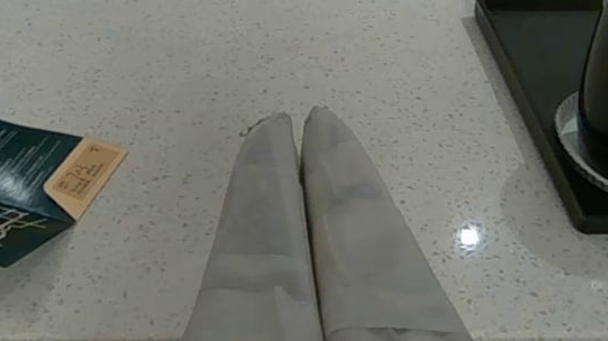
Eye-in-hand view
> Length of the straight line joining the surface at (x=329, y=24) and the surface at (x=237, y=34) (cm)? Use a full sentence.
The surface at (x=237, y=34) lies at a distance from the surface at (x=329, y=24) of about 7.1 centimeters.
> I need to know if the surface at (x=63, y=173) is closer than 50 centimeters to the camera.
yes
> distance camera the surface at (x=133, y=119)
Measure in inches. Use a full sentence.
Along the camera's viewing axis, the surface at (x=133, y=119) is 18.2 inches out.
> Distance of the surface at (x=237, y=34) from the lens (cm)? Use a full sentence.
The surface at (x=237, y=34) lies at roughly 54.8 centimeters from the camera.
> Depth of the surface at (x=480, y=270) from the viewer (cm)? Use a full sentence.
From the lens, the surface at (x=480, y=270) is about 38.5 centimeters away.
